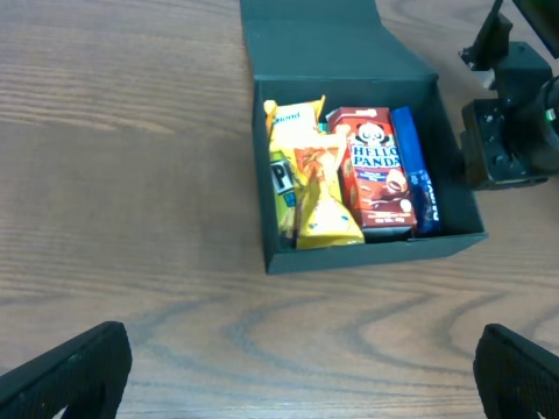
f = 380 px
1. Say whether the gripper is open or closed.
It is open.
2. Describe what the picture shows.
An open dark green box holding packaged snacks sits on a wood-grain surface, with part of a dark mechanical device at the upper right and two black gripper fingers at the bottom corners.
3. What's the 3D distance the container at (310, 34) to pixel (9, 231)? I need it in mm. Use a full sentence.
The distance separating the container at (310, 34) and pixel (9, 231) is roughly 403mm.
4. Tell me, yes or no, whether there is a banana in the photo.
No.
